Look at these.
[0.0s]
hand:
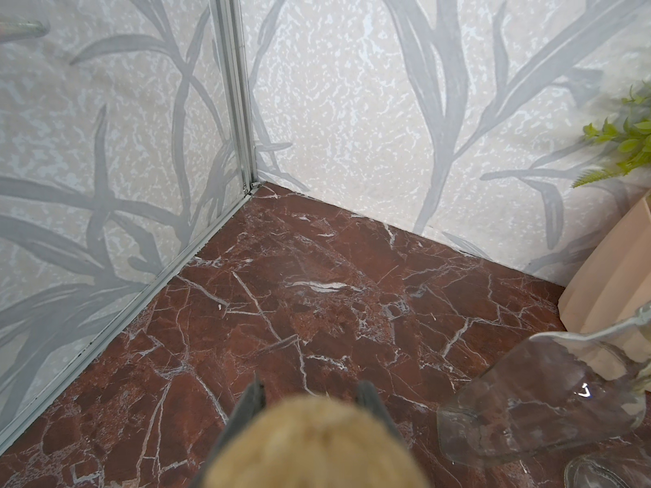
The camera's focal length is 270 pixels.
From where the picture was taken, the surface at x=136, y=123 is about 0.364 m away.
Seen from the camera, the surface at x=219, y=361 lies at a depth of 0.353 m.
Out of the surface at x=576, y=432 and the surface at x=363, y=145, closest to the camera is the surface at x=576, y=432.
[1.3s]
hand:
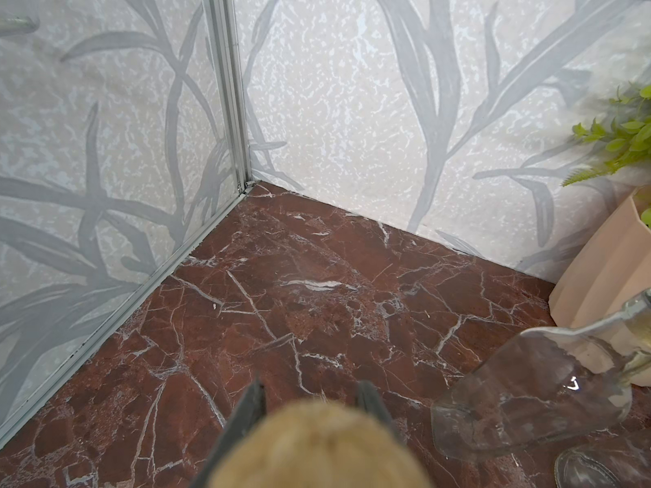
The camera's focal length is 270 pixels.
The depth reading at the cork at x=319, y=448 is 0.065 m.
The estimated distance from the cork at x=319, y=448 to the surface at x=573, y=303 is 0.489 m.
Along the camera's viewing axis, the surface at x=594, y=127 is 0.373 m out.
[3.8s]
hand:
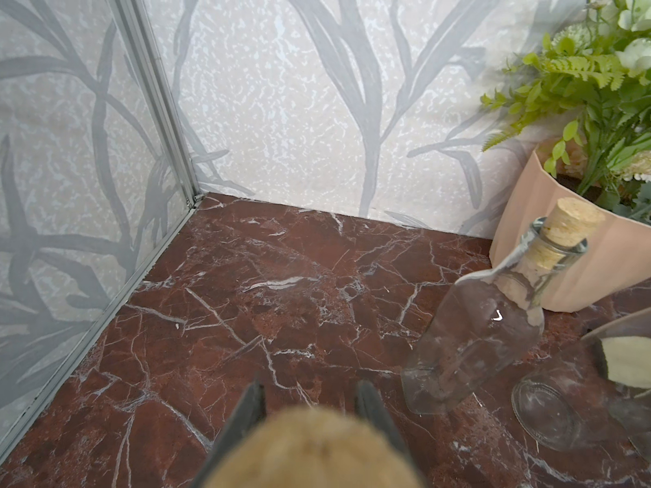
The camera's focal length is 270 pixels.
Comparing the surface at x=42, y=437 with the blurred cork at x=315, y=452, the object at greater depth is the surface at x=42, y=437.
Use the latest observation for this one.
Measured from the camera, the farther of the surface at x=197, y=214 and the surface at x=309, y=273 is the surface at x=197, y=214.
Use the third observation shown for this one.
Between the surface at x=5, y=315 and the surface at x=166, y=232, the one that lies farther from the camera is the surface at x=166, y=232.
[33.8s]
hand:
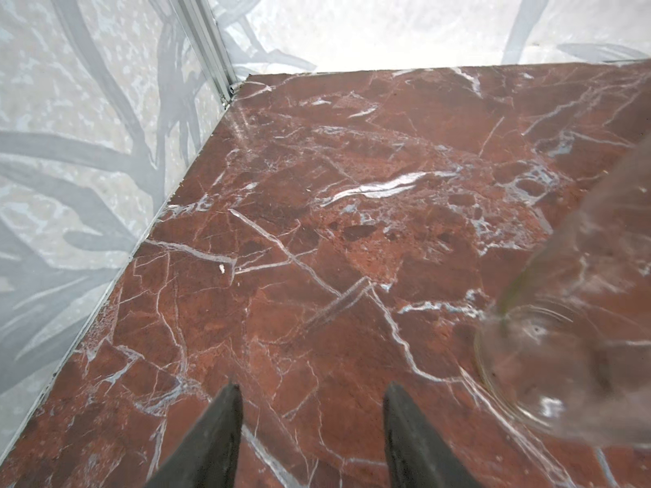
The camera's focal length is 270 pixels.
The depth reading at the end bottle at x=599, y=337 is 0.173 m.
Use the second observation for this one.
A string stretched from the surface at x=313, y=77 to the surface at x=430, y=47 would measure 0.181 m.
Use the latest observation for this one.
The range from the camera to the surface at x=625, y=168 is 0.229 m.
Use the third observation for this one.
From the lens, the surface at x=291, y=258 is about 0.484 m away.
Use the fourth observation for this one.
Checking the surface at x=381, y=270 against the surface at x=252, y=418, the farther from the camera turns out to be the surface at x=381, y=270.
